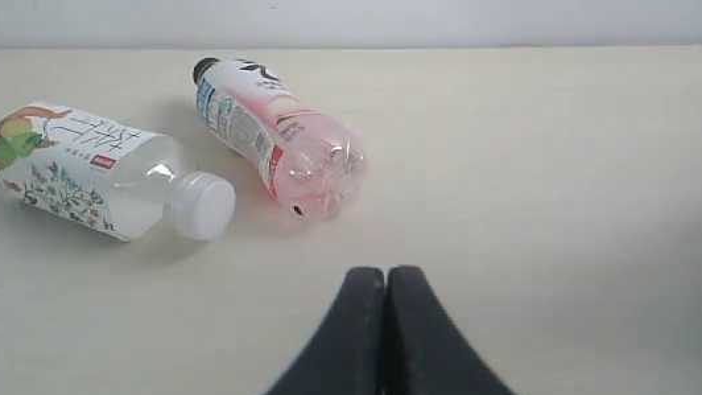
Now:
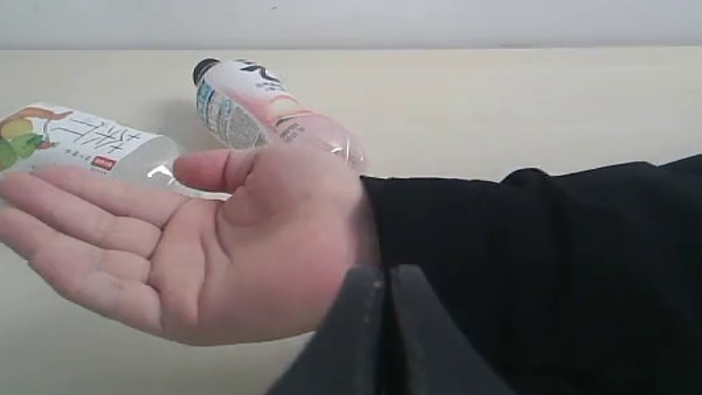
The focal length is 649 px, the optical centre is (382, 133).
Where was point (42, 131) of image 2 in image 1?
[42, 130]
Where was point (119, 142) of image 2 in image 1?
[118, 140]
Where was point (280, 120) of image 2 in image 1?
[280, 119]
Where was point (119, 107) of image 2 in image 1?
[119, 106]
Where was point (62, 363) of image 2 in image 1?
[61, 363]
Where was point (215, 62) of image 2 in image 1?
[215, 61]
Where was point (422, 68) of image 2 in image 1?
[423, 67]
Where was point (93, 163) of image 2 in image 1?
[92, 161]
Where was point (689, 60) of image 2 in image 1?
[690, 60]
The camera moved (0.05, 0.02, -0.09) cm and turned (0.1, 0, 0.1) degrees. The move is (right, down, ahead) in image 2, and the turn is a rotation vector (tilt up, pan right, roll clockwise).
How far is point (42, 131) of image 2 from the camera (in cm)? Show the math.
In image 1: (42, 130)
Lens distortion: small
Without the rotation = (42, 130) rotated by (-0.1, 0, -0.1) degrees = (42, 132)
Disparity in y = 132 − 131 = 1 px, too small to triangulate
Depth by eye ≈ 43.5 cm
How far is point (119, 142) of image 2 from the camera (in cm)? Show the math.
In image 1: (118, 140)
Lens distortion: small
Without the rotation = (118, 140) rotated by (-0.1, 0, -0.1) degrees = (118, 142)
Disparity in x = 118 − 119 = -1 px, too small to triangulate
Depth by eye ≈ 42.2 cm
